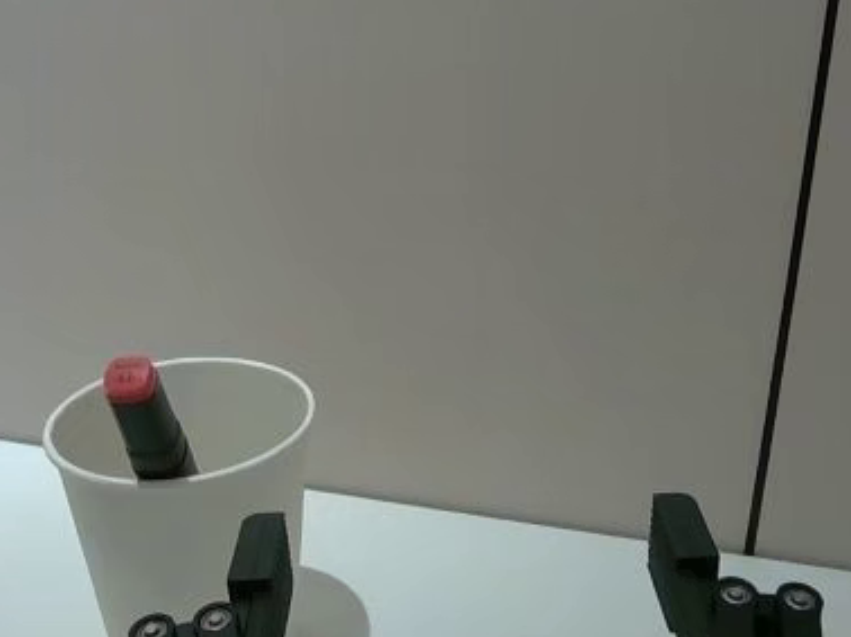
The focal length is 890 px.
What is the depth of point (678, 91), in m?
0.358
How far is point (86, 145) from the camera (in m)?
0.432
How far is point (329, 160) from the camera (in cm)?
40.6
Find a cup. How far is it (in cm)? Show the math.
Pixel: (156, 539)
Edges: (83, 552), (303, 478)
Span in pixels = √((303 - 83)² + (552 - 478)²) = 232 px
True span ≈ 7.4 cm
Depth = focal length · true span / span in pixels = 890 · 7.4 / 232 = 28.4 cm
